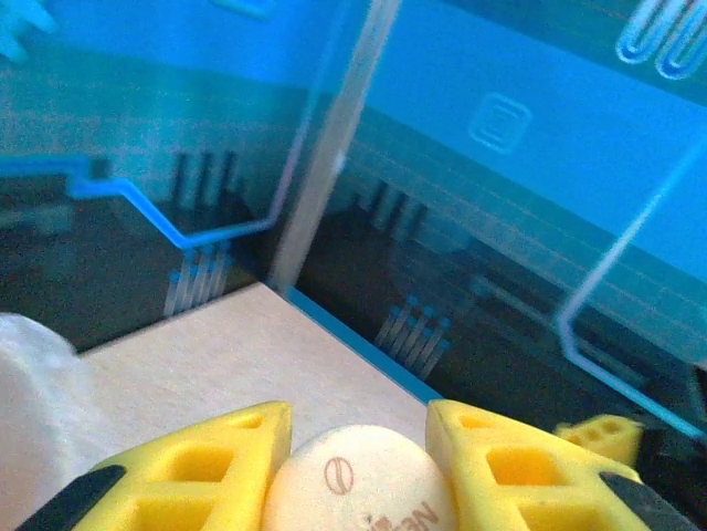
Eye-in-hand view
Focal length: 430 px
**Question:** Is point (x=486, y=141) in excess of 20 inches from the lens? Yes or no?
**Answer:** yes

**Question:** Is point (x=243, y=263) in excess of 80 inches from the lens? Yes or no?
**Answer:** no

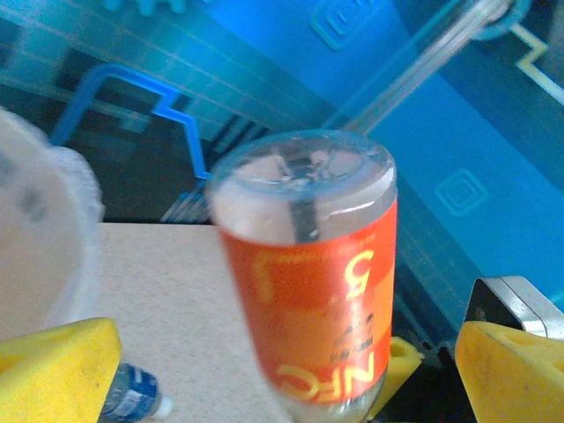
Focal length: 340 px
**Question:** Is point (x=146, y=23) in excess of 30 inches from the lens? Yes or no?
**Answer:** no

**Question:** Is point (x=522, y=315) in excess of 5 inches from the lens? Yes or no?
**Answer:** yes

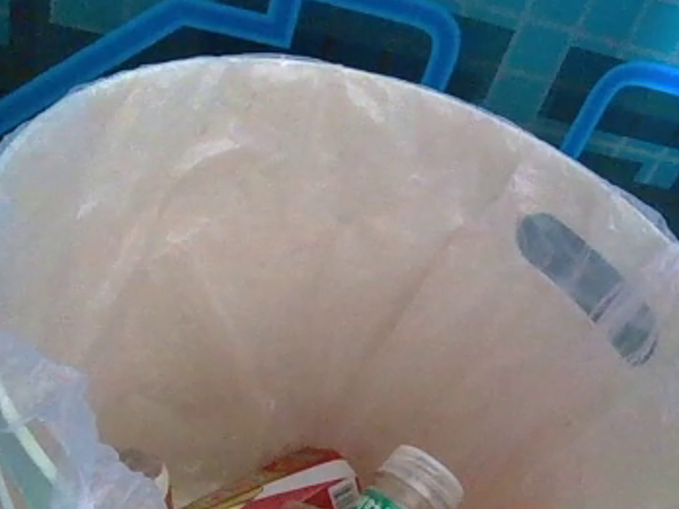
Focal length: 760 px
**Question:** Is point (x=424, y=311) in excess of 31 inches from the lens? Yes or no?
**Answer:** no

**Question:** Is point (x=289, y=324) in excess of 27 inches from the lens? Yes or no?
**Answer:** no

